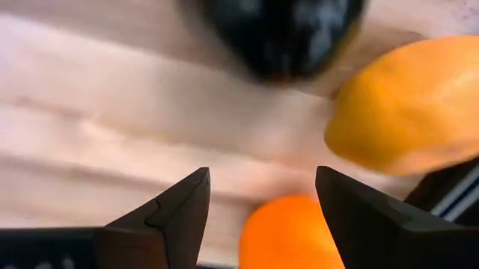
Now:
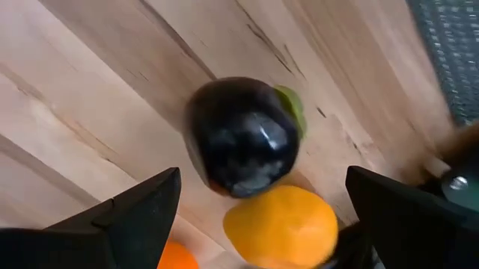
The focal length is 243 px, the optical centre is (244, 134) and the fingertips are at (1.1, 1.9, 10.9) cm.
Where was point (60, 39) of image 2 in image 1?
[53, 45]
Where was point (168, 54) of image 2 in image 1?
out of view
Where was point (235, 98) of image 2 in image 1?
out of view
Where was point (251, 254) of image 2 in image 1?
[382, 160]
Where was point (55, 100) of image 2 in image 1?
[94, 109]
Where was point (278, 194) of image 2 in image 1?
[374, 70]
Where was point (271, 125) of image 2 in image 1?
out of view
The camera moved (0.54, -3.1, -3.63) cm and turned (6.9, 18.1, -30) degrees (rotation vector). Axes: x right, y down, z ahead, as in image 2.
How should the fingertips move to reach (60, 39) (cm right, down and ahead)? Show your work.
In image 1: (53, 45)
Lens distortion: small
Corrected for the turn = (53, 45) rotated by (-6.9, -18.1, 30) degrees = (4, -71)
Shift in y = -71 - 39 = -110 px
Pixels from centre = -71 - 134 = -205 px
Depth = (focal length * move down - pixels from centre * move ahead) / shift = (243 * (-3.1) - (-205) * (-3.63)) / (-110) = (-753.3 - 744.15) / (-110) = -1497.45 / (-110) = 13.6 cm
Right of the camera ≈ -10.5 cm
Down from the camera ≈ -5.4 cm
From the fingertips = (right, down, depth) - fingertips = (-10.5, -5.4, 13.6) - (1.1, 1.9, 10.9) = (-11.6, -7.3, 2.7) cm
Is that point where the fingertips would close? no
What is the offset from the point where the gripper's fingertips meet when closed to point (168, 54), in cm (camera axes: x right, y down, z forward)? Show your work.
In image 1: out of view, so can't triangulate
Depth ≈ 14.1 cm
Right of the camera = (x - centre x) * depth / focal length = (168 - 244) * 14.1 / 243 = -4.4 cm
Down from the camera = (y - centre y) * depth / focal length = (54 - 134) * 14.1 / 243 = -4.6 cm
From the fingertips = (right, down, depth) - fingertips = (-4.4, -4.6, 14.1) - (1.1, 1.9, 10.9) = (-5.5, -6.5, 3.2) cm
Is that point where the fingertips would close? no
